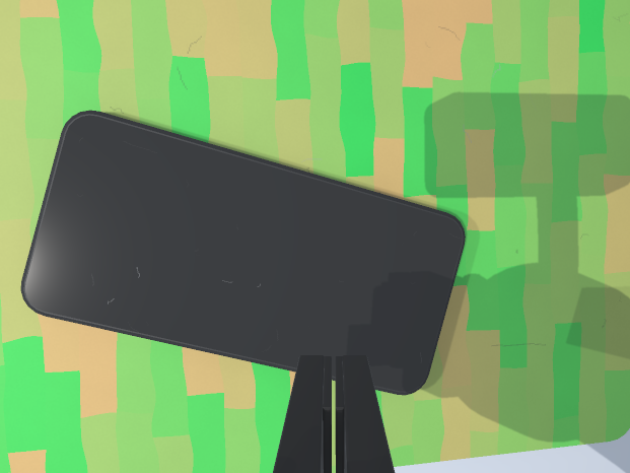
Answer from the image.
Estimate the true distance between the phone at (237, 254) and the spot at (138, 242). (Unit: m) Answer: 0.034 metres
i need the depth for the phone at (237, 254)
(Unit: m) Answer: 0.194 metres
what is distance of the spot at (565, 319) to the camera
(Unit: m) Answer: 0.221 metres
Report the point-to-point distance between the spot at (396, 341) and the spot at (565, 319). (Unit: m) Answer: 0.076 metres
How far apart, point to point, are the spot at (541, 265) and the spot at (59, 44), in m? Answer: 0.198 metres
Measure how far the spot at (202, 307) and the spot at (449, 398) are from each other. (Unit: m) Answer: 0.105 metres
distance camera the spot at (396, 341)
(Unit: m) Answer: 0.203 metres
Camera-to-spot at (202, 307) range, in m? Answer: 0.193 metres
